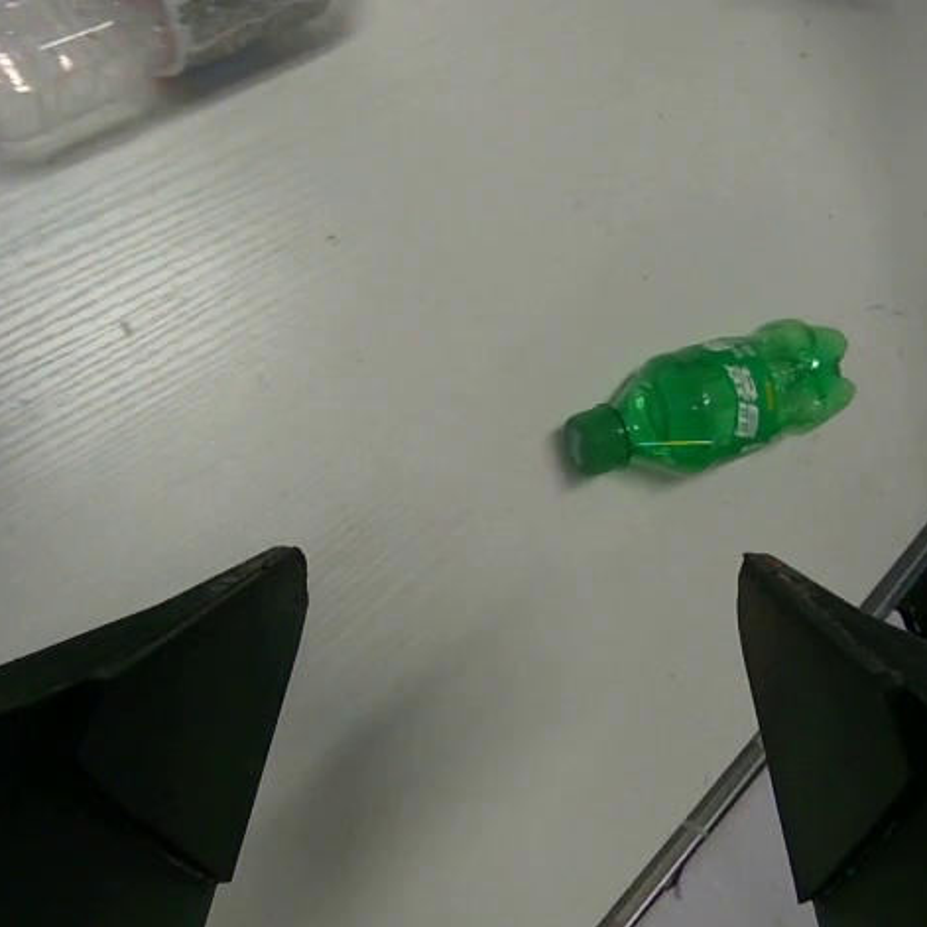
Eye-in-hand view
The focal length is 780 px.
Which side edge of the image is the green bottle at pixel (711, 402) not close to, right or left?
Left.
Would the horizontal pixel coordinate of the centre be larger than that of the green bottle at pixel (711, 402)?
No.
